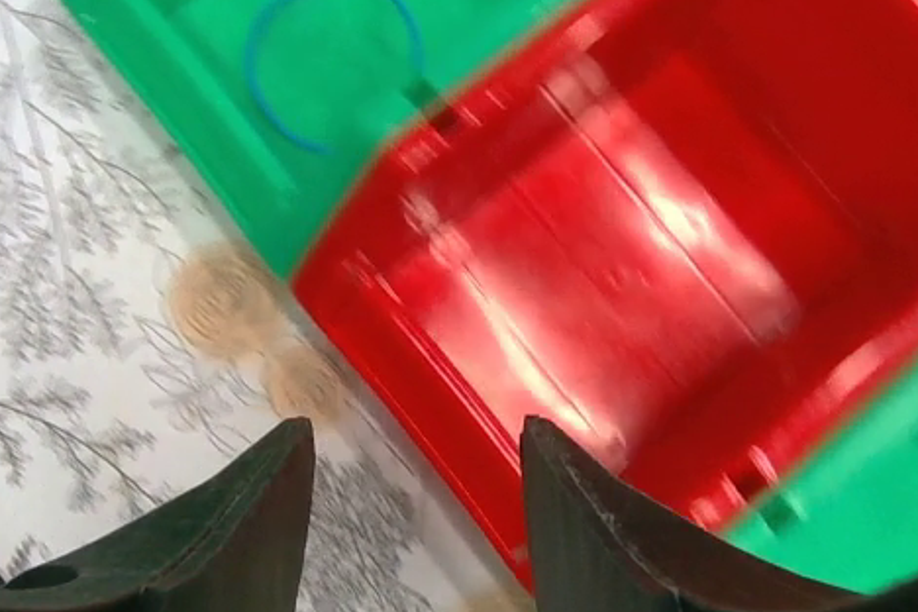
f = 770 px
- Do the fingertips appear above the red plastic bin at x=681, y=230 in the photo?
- Nope.
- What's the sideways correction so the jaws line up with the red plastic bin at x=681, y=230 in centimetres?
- Right 9 cm.
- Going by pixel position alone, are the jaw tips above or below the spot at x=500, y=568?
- Above.
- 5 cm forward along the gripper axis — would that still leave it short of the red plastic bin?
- Yep.
